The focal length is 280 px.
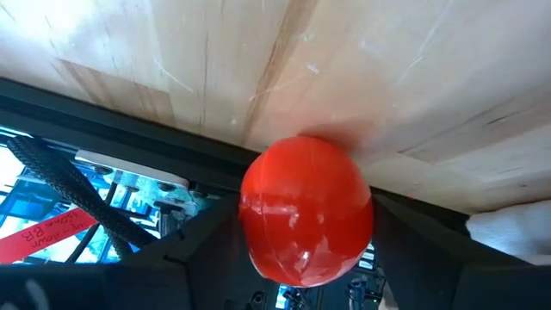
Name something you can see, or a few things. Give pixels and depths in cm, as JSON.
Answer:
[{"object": "red ball", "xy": [306, 211], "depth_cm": 8.6}, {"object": "black frame rail", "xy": [123, 127], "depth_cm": 12.9}]

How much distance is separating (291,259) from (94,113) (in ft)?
0.364

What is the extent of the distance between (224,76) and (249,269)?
3.37 inches

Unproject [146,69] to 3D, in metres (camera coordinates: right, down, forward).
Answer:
(-0.044, -0.030, 0.093)

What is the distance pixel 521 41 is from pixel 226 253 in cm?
9.4

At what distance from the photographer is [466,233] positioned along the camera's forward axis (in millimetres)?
150

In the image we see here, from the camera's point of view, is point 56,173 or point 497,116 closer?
point 497,116

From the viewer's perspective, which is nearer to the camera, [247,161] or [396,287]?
[396,287]

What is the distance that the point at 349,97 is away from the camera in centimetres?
8.5

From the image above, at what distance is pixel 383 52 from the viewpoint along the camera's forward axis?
6.6cm

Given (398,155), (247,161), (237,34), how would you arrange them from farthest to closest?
(247,161) > (398,155) > (237,34)

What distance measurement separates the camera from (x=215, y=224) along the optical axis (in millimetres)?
80

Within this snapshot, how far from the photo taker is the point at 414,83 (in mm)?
73

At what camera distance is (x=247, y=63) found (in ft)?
0.263

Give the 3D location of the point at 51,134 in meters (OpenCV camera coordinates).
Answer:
(-0.101, -0.010, 0.122)

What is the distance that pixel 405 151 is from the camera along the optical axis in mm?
110

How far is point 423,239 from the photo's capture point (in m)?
0.072

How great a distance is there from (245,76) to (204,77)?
0.049ft
